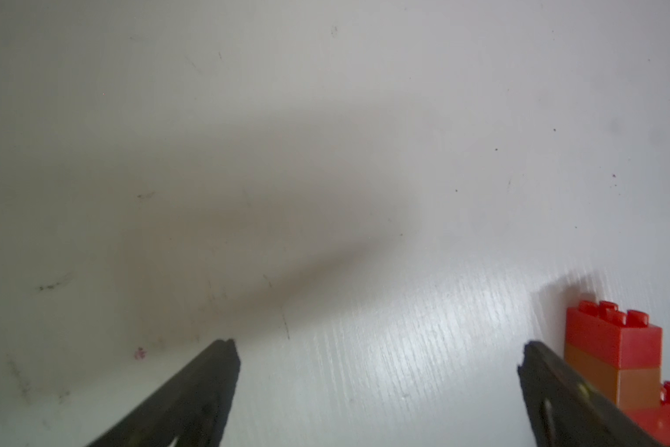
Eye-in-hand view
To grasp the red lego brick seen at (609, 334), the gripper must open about 2.6 centimetres.
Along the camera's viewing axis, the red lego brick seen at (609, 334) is 15.6 centimetres out.
